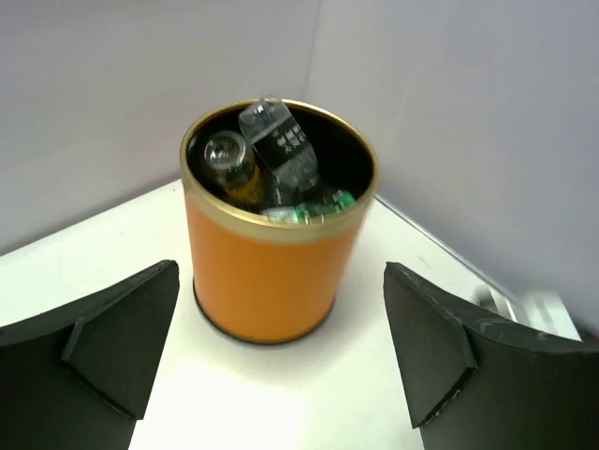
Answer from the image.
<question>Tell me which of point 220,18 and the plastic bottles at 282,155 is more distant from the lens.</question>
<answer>point 220,18</answer>
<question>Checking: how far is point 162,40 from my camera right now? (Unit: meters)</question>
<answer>0.54m</answer>
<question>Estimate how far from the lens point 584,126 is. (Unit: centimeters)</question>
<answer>50cm</answer>
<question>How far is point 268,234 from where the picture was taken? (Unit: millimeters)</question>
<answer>342mm</answer>
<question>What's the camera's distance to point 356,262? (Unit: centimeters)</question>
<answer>65cm</answer>
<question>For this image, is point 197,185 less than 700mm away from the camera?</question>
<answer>yes</answer>
